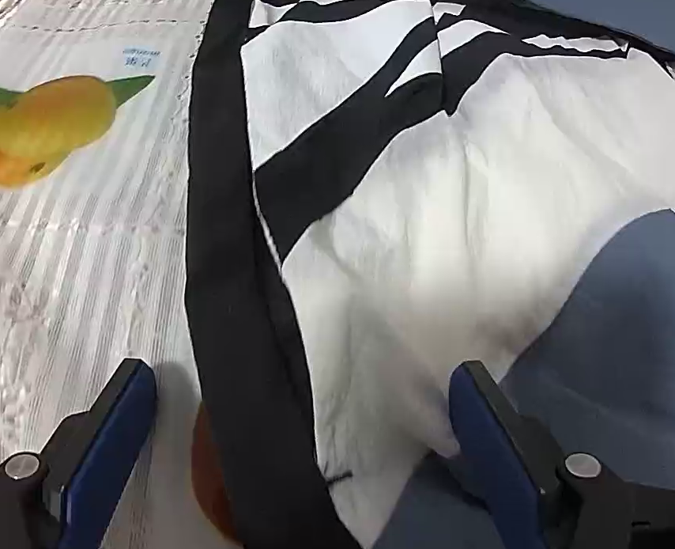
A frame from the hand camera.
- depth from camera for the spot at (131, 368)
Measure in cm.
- The depth is 10.3 cm.
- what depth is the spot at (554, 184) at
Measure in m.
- I'd estimate 0.143 m.
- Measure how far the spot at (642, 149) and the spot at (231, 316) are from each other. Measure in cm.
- approx 18.5 cm
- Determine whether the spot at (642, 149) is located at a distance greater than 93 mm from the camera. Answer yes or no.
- Yes.
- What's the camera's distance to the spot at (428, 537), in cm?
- About 10.1 cm from the camera.
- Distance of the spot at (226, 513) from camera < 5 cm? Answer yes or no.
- No.
